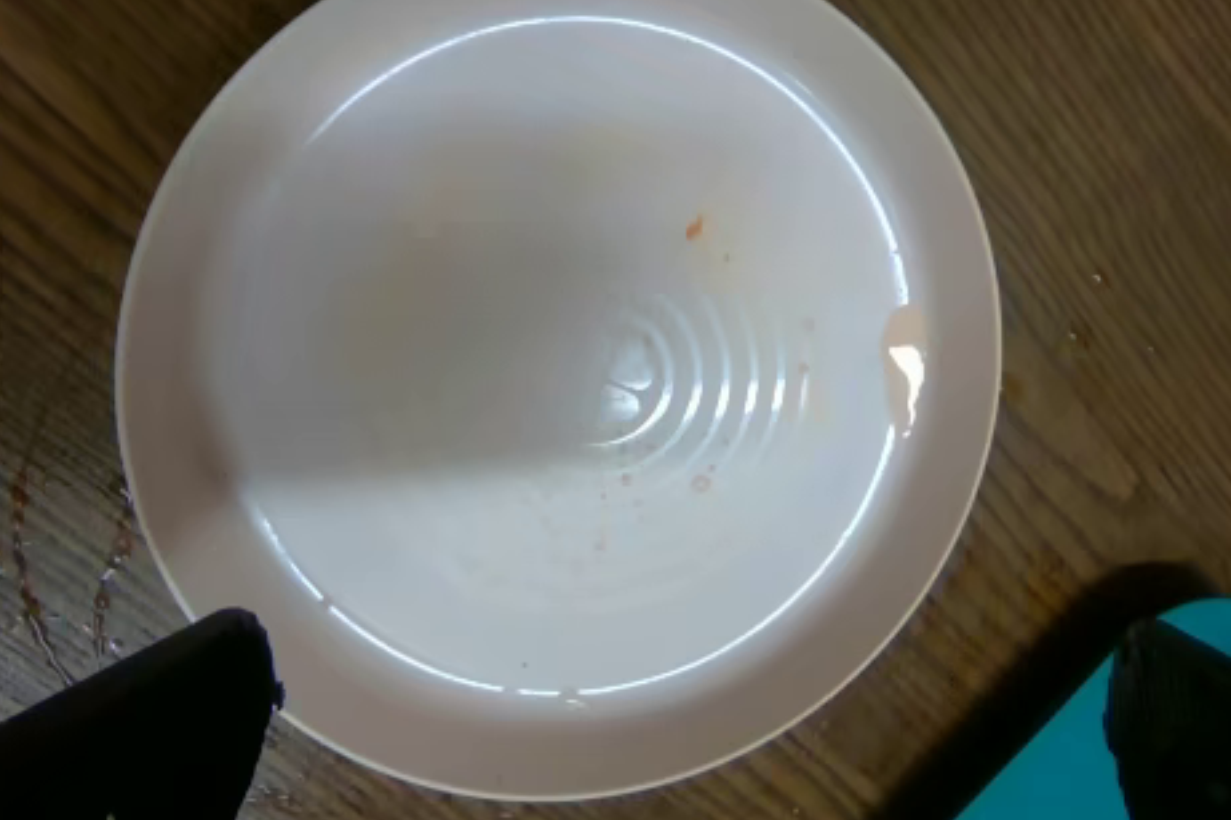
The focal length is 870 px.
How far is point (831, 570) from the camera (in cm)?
22.6
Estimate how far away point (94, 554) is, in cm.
18.5
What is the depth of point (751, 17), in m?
0.193
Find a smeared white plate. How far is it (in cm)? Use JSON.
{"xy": [559, 337], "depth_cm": 20.1}
